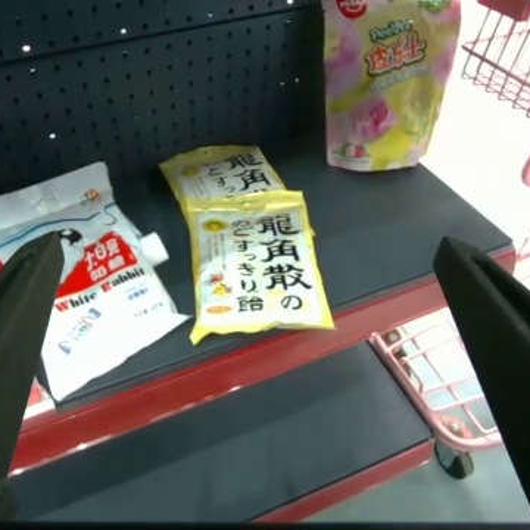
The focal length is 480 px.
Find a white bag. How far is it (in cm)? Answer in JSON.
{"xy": [84, 280], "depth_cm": 44.7}
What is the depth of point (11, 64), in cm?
47.4
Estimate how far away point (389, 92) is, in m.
0.56
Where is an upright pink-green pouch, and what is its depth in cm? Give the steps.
Position in the image: (384, 81)
Edge pixels: (326, 86), (445, 86)
Span in pixels = 445 - 326 = 119 px
Physical span ≈ 14.6 cm
Depth = focal length · physical span / span in pixels = 480 · 14.6 / 119 = 58.9 cm
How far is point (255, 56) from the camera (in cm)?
56.9
